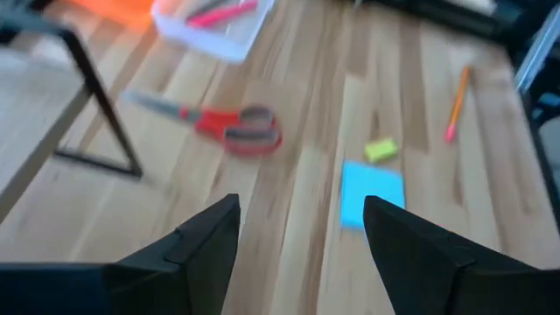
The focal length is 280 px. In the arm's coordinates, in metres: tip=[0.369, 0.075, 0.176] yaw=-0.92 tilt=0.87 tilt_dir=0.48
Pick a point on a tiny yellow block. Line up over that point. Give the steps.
Tiny yellow block: at (381, 149)
Spot straight below the gripper: (254, 274)
Error right in the picture ≈ 0.157 m
Error up in the picture ≈ 0.155 m
Picture right, in the arm's axes = (cos(yaw), sin(yaw)) = (cos(-0.92), sin(-0.92)) = (0.606, -0.796)
Picture up, in the arm's axes = (-sin(yaw), cos(yaw)) = (0.796, 0.606)
Move = error right × picture right + error up × picture up = 0.157 × (0.606, -0.796) + 0.155 × (0.796, 0.606) = (0.219, -0.031) m
Target = tip + move = (0.369, 0.075) + (0.219, -0.031) = (0.588, 0.044) m
Distance to move = √(0.219² + (-0.031)²) = 0.221 m
Already lined up (within 0.02 m)? 0.221 ≥ 0.02, so no
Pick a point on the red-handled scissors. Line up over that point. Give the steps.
Red-handled scissors: at (246, 130)
Spot straight below the gripper: (254, 274)
Error right in the picture ≈ -0.019 m
Error up in the picture ≈ 0.154 m
Picture right, in the arm's axes = (cos(yaw), sin(yaw)) = (cos(-0.92), sin(-0.92)) = (0.606, -0.796)
Picture up, in the arm's axes = (-sin(yaw), cos(yaw)) = (0.796, 0.606)
Move = error right × picture right + error up × picture up = -0.019 × (0.606, -0.796) + 0.154 × (0.796, 0.606) = (0.111, 0.108) m
Target = tip + move = (0.369, 0.075) + (0.111, 0.108) = (0.480, 0.183) m
Distance to move = √(0.111² + 0.108²) = 0.155 m
Already lined up (within 0.02 m)? 0.155 ≥ 0.02, so no
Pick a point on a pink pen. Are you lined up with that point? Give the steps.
Pink pen: at (220, 14)
Spot straight below the gripper: (254, 274)
Error right in the picture ≈ -0.069 m
Error up in the picture ≈ 0.355 m
Picture right, in the arm's axes = (cos(yaw), sin(yaw)) = (cos(-0.92), sin(-0.92)) = (0.606, -0.796)
Picture up, in the arm's axes = (-sin(yaw), cos(yaw)) = (0.796, 0.606)
Move = error right × picture right + error up × picture up = -0.069 × (0.606, -0.796) + 0.355 × (0.796, 0.606) = (0.241, 0.270) m
Target = tip + move = (0.369, 0.075) + (0.241, 0.270) = (0.610, 0.345) m
Distance to move = √(0.241² + 0.270²) = 0.362 m
Lined up (within 0.02 m)? 0.362 ≥ 0.02, so no
